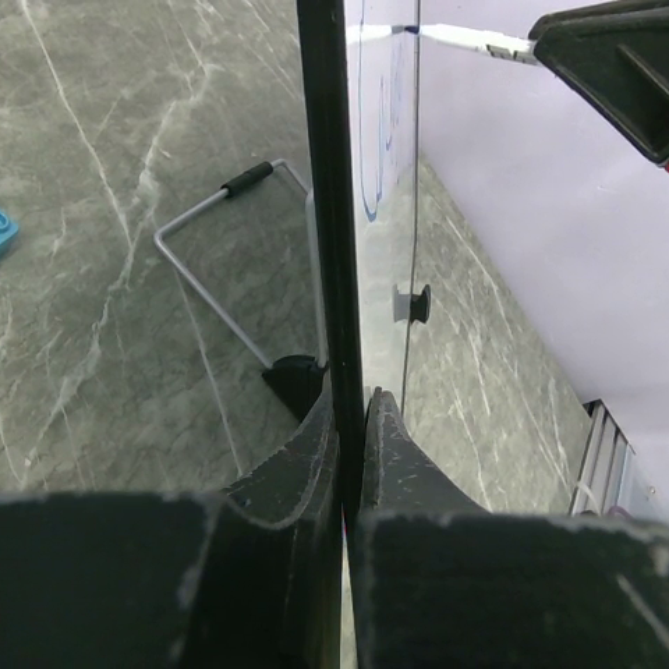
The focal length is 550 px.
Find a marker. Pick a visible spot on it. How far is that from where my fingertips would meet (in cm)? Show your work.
Where the fingertips would meet: pixel (362, 402), depth ≈ 14.9 cm
Marker: pixel (505, 48), depth ≈ 24.3 cm
Ahead = object depth - fingertip depth = 24.3 - 14.9 = 9.4 cm
Right of the fingertips ≈ 6.0 cm
Down from the fingertips ≈ -14.8 cm
Distance = √(ahead² + right² + down²) = √(9.4² + 6.0² + (-14.8)²) = 18.5 cm
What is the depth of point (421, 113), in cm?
63.6
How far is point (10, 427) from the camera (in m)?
0.229
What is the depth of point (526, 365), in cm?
60.0
